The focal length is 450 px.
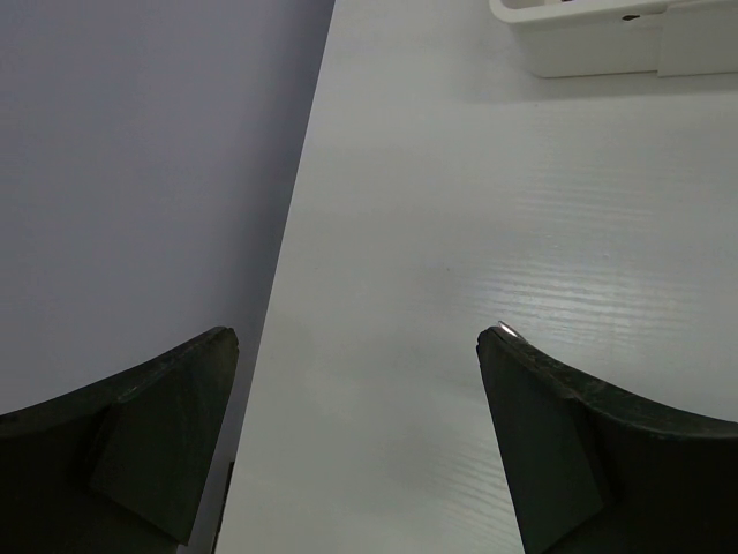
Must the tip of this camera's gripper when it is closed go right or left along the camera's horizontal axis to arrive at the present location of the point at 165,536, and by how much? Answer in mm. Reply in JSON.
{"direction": "left", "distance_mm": 41}

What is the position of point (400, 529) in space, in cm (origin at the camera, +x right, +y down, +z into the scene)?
(1.6, 13.4, 24.5)

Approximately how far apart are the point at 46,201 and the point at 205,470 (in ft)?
0.55

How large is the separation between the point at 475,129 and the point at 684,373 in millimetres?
165

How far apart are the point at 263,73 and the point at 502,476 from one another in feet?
0.99

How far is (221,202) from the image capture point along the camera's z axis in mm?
305

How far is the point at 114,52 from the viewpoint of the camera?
0.23 meters

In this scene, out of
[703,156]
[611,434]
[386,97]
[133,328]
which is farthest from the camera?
[386,97]

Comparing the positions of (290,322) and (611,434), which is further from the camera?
(290,322)

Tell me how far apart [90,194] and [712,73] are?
0.31m

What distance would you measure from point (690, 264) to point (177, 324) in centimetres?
28.5

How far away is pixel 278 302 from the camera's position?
31.1 centimetres

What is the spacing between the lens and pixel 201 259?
297 millimetres

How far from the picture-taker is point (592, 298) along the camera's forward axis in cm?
22.0

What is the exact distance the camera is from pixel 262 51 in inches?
12.49

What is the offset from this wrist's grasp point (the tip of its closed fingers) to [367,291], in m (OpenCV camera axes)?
(0.003, -0.011, 0.130)

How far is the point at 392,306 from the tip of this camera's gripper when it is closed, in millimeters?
122

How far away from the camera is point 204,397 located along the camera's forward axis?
12.4 cm

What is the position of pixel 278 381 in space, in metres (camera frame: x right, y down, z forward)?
(-0.062, 0.065, 0.300)

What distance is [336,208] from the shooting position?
11.84 inches

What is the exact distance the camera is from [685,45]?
195 mm

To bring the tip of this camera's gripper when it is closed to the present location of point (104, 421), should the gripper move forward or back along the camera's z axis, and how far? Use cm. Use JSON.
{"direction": "back", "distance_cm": 7.0}

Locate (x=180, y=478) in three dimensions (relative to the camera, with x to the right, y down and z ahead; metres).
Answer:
(-0.047, 0.047, 0.109)

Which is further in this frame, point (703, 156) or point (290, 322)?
point (290, 322)

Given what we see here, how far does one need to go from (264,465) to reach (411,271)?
159 mm

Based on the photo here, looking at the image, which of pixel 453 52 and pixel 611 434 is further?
pixel 453 52

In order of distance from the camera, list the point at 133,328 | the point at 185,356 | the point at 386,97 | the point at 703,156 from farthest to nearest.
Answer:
the point at 386,97, the point at 133,328, the point at 703,156, the point at 185,356
